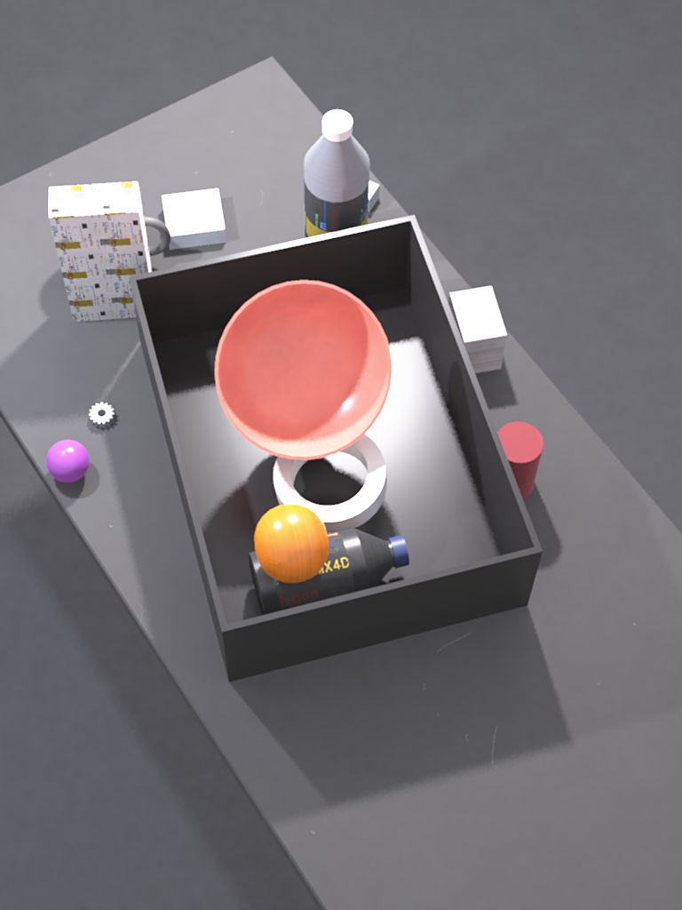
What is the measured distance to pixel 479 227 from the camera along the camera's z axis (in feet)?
8.691

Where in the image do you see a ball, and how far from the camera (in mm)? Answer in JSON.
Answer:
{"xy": [67, 461], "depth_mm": 1563}

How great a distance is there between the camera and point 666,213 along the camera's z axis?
266.9 centimetres

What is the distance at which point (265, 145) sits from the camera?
182.0 centimetres

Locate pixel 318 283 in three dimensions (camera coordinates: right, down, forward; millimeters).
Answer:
(-21, -162, 1488)

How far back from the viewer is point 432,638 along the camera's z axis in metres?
1.517

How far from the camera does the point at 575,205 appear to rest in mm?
2675

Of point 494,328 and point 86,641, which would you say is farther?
point 86,641

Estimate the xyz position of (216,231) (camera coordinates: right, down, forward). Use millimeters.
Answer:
(-137, -246, 1729)

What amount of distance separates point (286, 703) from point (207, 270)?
44.4 cm

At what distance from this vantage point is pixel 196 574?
154.7cm

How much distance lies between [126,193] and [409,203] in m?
1.179

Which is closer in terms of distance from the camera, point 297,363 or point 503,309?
point 297,363

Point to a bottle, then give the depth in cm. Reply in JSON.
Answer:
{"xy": [336, 179], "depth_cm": 159.7}

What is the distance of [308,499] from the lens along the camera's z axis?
1.587 metres

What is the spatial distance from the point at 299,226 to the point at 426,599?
0.514m

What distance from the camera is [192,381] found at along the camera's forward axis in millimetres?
1655

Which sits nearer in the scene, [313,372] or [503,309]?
[313,372]

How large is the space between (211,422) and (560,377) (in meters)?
1.002
